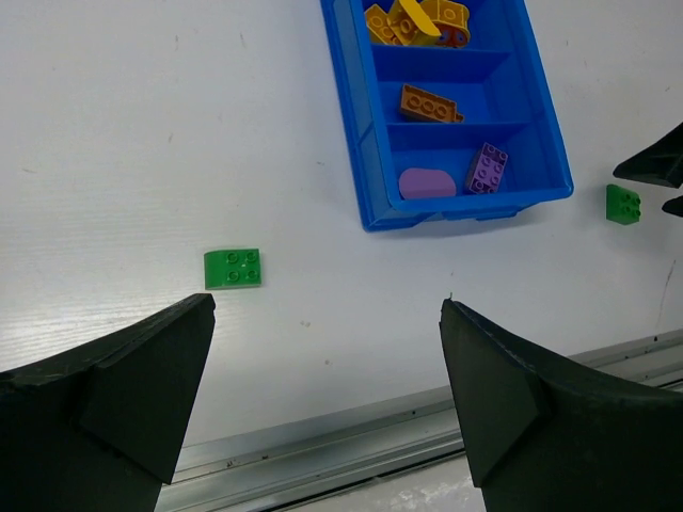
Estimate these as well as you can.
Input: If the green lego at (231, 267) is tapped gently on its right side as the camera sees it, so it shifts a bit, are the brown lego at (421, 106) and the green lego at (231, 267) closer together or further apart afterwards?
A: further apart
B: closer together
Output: A
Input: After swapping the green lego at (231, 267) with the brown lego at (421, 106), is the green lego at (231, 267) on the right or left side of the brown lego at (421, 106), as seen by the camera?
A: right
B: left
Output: A
